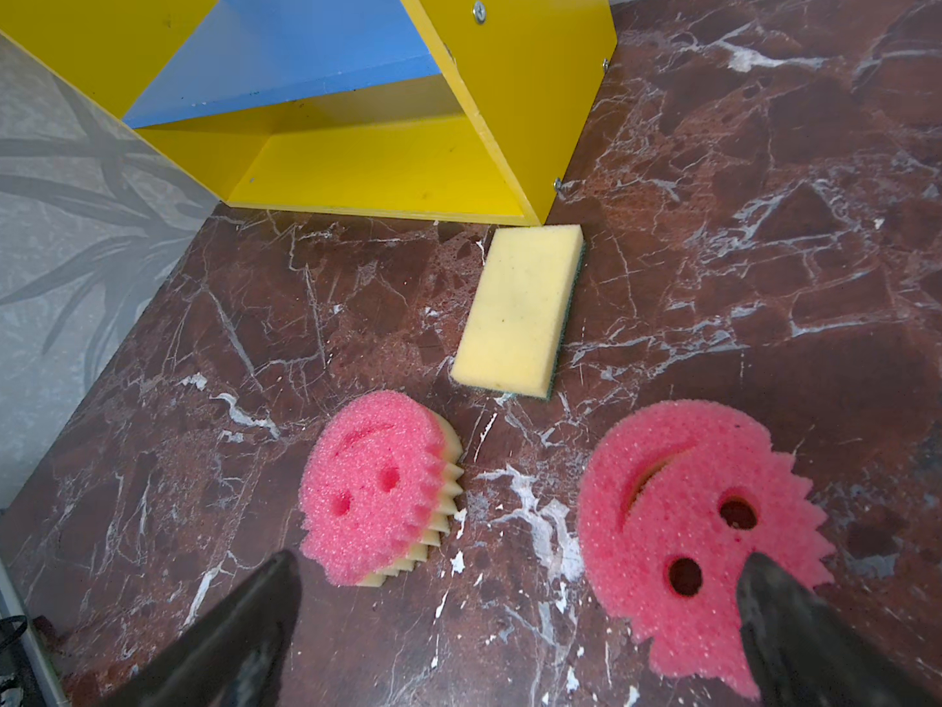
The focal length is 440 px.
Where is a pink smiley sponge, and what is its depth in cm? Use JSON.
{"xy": [372, 489], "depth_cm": 26.1}
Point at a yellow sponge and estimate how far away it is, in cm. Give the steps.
Location: (520, 314)
Opposite edges: (498, 391), (537, 227)
Span in pixels = sqrt((537 - 498)^2 + (391 - 227)^2) = 169 px
Real span: about 11.5 cm
Depth = focal length * real span / span in pixels = 440 * 11.5 / 169 = 29.9 cm
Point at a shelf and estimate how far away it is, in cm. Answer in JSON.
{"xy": [514, 65], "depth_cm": 28.4}
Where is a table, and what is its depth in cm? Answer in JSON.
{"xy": [850, 233], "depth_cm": 24.6}
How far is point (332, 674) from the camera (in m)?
0.261
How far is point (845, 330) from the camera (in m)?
0.226
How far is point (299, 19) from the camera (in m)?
0.373
